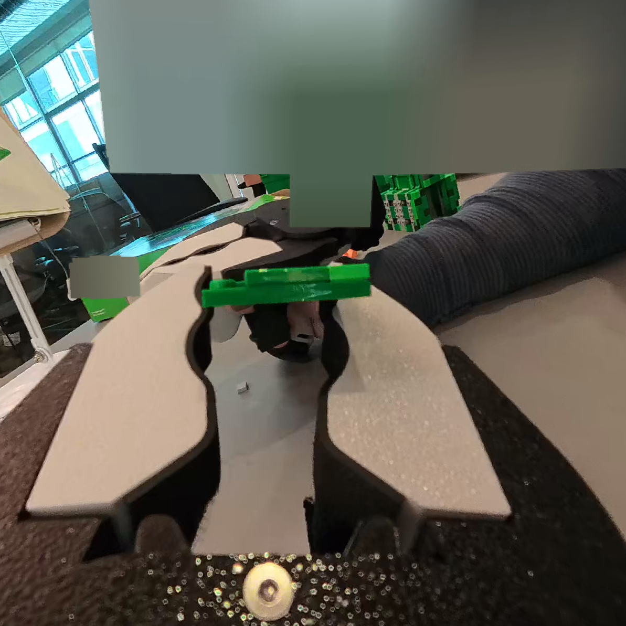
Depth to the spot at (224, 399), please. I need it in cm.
30.9 cm

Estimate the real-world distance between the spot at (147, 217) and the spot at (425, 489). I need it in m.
1.403 m

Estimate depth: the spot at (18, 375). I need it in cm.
47.0 cm

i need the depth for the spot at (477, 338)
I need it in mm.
291 mm

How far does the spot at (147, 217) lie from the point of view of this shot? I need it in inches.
51.5 in

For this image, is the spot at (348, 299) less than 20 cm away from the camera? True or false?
True

